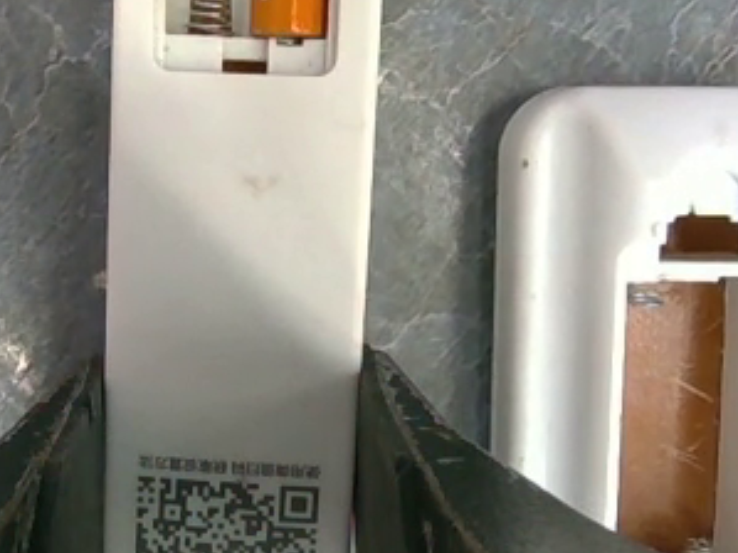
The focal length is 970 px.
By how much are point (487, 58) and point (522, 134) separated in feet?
0.056

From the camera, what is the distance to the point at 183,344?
13.1 centimetres

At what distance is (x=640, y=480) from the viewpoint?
159mm

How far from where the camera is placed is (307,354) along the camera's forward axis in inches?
5.23

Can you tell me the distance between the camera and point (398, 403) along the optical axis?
0.405 feet

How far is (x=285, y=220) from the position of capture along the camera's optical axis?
5.08 inches

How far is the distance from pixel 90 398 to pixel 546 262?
0.219 ft

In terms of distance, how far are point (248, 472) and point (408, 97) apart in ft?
0.204

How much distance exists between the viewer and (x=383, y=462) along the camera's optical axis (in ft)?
0.361

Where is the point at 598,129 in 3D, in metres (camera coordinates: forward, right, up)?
(0.139, 0.032, 0.021)

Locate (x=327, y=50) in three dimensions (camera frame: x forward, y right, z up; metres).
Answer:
(0.128, -0.006, 0.030)

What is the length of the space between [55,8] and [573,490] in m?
0.105

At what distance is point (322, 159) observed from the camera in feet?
0.421

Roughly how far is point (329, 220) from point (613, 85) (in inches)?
2.22

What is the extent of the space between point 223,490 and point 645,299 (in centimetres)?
6.8

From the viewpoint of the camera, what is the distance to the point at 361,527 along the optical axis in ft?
0.407

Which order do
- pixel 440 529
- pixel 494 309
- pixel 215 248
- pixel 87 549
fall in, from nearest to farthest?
1. pixel 440 529
2. pixel 87 549
3. pixel 215 248
4. pixel 494 309

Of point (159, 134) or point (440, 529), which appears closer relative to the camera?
point (440, 529)

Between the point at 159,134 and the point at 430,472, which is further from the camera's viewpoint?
the point at 159,134

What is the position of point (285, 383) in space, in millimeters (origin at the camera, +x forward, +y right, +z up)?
(133, -12, -15)

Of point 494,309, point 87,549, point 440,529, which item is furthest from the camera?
point 494,309

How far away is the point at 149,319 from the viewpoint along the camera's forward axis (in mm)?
130
